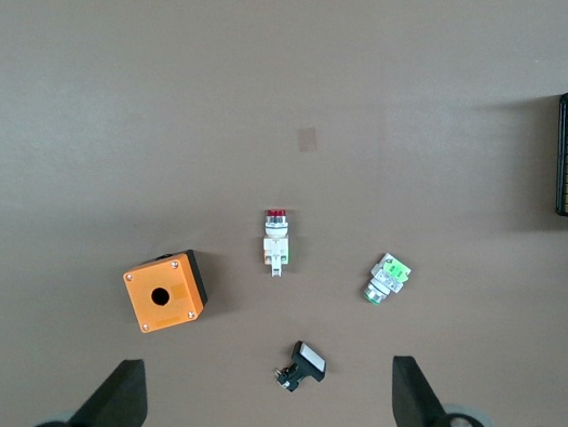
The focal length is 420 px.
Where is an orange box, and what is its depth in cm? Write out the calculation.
Pixel: (166, 290)
Edges: (132, 302), (201, 280)
Span in the image = sqrt((201 - 132)**2 + (302 - 280)**2) = 72 px
True span ~ 8.6 cm
Depth = focal length * true span / span in the image = 420 * 8.6 / 72 = 50.2 cm
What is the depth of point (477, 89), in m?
0.536
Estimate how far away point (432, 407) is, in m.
0.116
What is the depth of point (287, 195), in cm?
55.0
